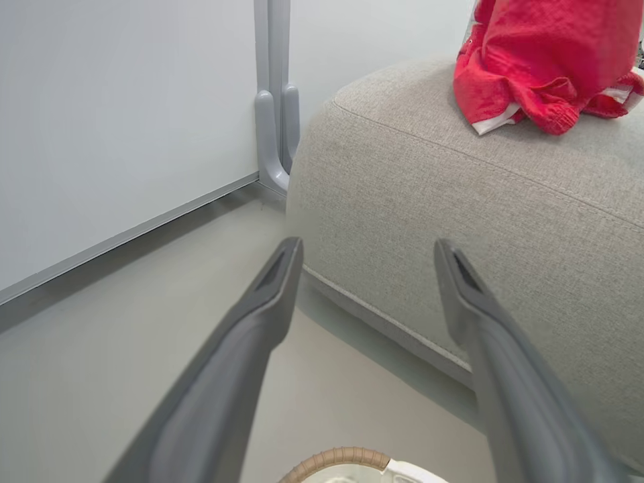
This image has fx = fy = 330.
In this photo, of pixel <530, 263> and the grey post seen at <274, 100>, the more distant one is the grey post seen at <274, 100>.
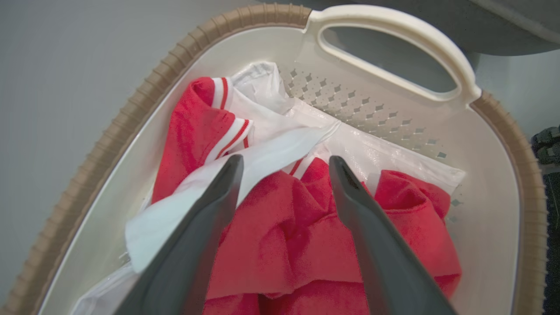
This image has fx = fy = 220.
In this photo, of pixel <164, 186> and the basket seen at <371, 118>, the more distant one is the basket seen at <371, 118>.
